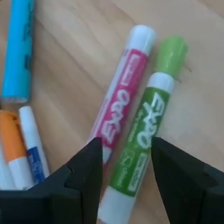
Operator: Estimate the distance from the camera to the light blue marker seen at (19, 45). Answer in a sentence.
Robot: That's 15.4 centimetres.
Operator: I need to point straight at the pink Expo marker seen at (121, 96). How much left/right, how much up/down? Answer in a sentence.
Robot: The offset is 0.2 centimetres left and 1.6 centimetres up.
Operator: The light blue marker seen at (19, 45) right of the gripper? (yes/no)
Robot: no
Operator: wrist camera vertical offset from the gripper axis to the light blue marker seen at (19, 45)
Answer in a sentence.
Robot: Moving 4.5 centimetres up aligns it.
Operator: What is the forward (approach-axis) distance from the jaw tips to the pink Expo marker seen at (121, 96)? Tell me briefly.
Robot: Roughly 2.9 centimetres.
